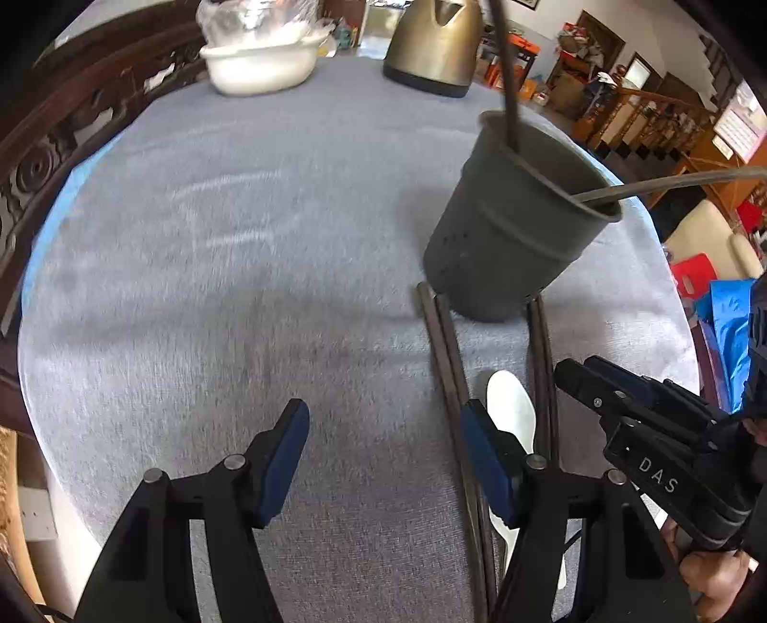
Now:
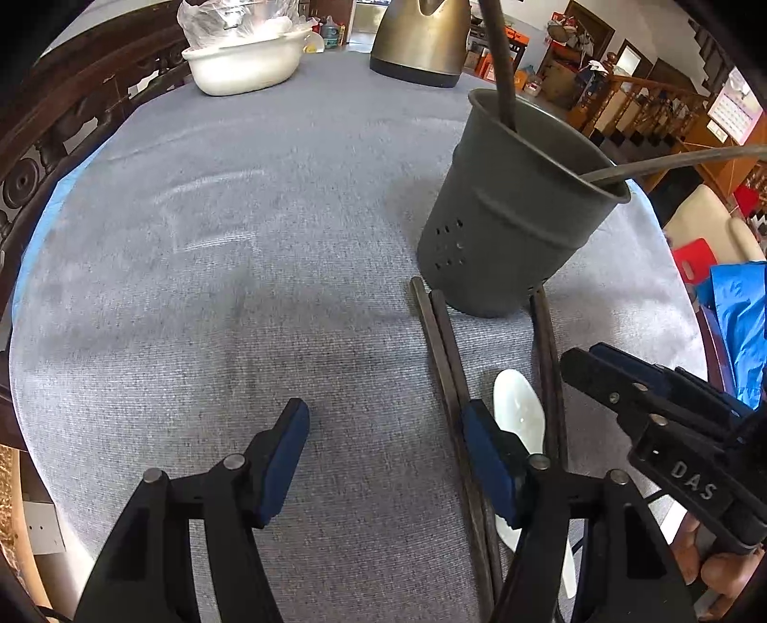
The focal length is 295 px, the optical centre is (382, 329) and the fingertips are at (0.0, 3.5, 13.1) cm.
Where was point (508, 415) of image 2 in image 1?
[503, 412]
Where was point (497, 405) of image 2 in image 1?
[489, 403]
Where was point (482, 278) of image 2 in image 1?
[484, 285]
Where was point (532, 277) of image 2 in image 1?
[530, 286]
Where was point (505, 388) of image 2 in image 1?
[498, 389]
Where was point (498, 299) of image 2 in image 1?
[498, 305]
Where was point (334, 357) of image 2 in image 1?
[345, 352]
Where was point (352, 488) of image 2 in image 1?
[357, 473]
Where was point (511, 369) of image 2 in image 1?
[506, 371]
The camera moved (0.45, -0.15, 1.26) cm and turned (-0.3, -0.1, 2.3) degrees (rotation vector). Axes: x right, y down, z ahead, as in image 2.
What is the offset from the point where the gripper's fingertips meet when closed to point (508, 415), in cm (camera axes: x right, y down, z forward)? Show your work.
In image 1: (503, 412)
Lens distortion: small
With the camera's turn undone = (503, 412) rotated by (0.3, 0.1, -2.3) degrees = (507, 405)
Parallax in y = 405 - 415 = -10 px
Pixels from centre = 405 - 329 = 76 px
Depth = (focal length × move down - pixels from centre × move ahead) / parallax = (295 × (-0.15) - 76 × 1.26) / (-10) = (-44.25 - 95.76) / (-10) = -140.01 / (-10) = 14.0 cm
Right of the camera ≈ 6.6 cm
Down from the camera ≈ 4.5 cm
From the fingertips = (right, down, depth) - fingertips = (6.6, 4.5, 14.0) - (0.0, 3.5, 13.1) = (6.6, 1.0, 0.9) cm
Would the fingertips close on that exact spot? no
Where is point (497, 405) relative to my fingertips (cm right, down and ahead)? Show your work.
In image 1: (489, 403)
Lens distortion: small
With the camera's turn undone = (489, 403) rotated by (0.3, 0.1, -2.3) degrees = (492, 397)
Parallax in y = 397 - 405 = -8 px, too small to triangulate
Estimated depth ≈ 13.4 cm
Right of the camera ≈ 5.7 cm
Down from the camera ≈ 3.7 cm
From the fingertips = (right, down, depth) - fingertips = (5.7, 3.7, 13.4) - (0.0, 3.5, 13.1) = (5.7, 0.2, 0.3) cm
Would the fingertips close on that exact spot? no
